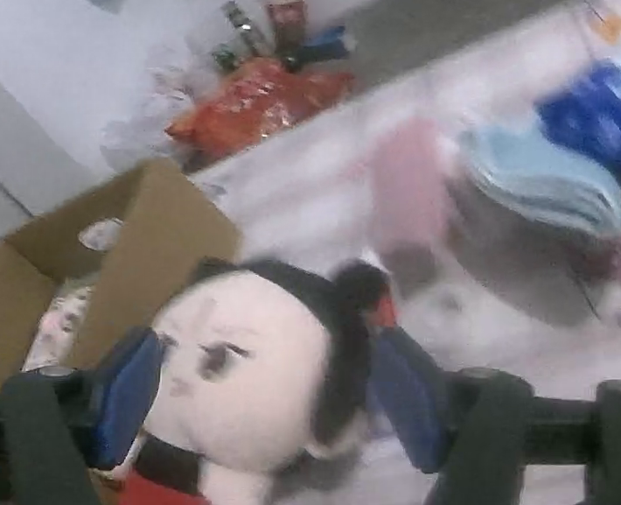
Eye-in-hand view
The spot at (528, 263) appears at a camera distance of 0.406 meters.
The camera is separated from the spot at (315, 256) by 0.532 meters.
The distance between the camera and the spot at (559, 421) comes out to 0.085 meters.
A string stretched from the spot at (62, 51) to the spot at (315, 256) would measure 1.492 meters.
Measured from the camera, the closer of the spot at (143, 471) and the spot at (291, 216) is the spot at (143, 471).
